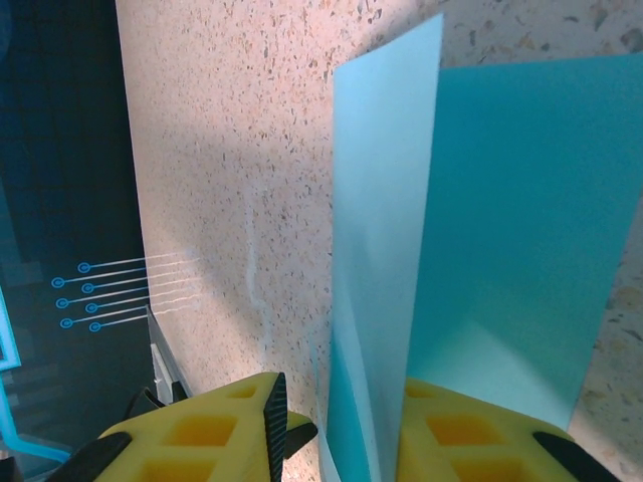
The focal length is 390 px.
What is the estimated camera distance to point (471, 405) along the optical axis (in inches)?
2.79

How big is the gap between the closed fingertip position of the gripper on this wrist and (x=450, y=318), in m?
0.04

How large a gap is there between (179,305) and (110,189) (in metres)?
0.28

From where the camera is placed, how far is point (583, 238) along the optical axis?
8.2 centimetres

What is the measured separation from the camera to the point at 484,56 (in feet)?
0.31

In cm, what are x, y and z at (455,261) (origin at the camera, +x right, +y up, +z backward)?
(3.8, -0.5, -11.1)

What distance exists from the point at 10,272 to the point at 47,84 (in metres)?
0.28

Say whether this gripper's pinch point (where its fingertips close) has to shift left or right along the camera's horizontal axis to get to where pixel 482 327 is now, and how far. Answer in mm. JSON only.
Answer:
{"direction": "right", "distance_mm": 42}

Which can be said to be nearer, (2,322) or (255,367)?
(255,367)

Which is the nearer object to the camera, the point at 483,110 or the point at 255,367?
the point at 483,110

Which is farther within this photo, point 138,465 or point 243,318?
point 243,318

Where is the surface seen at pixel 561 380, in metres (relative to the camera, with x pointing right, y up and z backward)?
(0.056, -0.032, -0.091)

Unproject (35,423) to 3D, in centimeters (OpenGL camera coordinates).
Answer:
(-49.2, -30.5, -66.6)

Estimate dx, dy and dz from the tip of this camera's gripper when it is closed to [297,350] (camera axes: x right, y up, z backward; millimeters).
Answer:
(-15, -21, -115)

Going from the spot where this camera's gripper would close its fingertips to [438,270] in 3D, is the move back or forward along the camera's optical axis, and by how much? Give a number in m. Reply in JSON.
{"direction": "forward", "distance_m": 0.024}

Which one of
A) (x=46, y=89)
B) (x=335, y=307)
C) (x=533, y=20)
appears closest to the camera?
(x=533, y=20)

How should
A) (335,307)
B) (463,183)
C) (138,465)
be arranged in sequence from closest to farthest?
(138,465) → (463,183) → (335,307)

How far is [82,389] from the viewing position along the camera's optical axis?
69.3 cm

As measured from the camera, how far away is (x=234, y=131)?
0.24m

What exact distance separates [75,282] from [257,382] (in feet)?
2.22

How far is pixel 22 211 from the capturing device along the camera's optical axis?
57.3cm

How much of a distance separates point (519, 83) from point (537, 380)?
71mm

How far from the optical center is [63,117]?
562mm

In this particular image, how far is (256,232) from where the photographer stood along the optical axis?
0.755 feet

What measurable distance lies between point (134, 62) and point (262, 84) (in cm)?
36.8

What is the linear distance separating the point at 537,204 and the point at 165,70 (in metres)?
0.36

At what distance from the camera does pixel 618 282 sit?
78 millimetres
